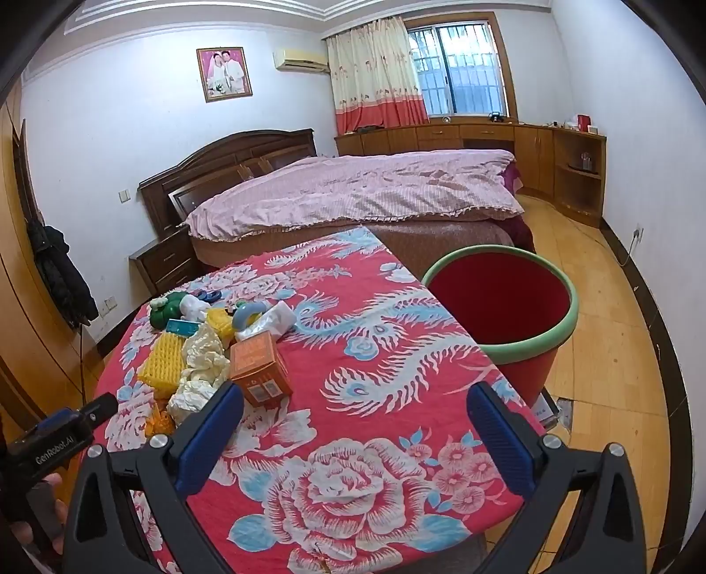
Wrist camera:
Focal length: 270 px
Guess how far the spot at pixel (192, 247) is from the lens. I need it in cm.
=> 165
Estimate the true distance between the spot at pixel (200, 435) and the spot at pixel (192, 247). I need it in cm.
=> 197
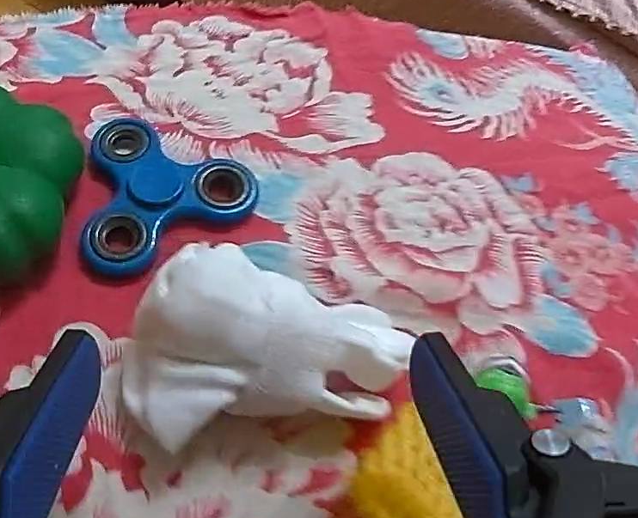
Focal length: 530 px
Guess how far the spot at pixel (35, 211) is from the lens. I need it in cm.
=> 16
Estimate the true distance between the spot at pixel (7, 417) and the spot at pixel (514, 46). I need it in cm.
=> 35
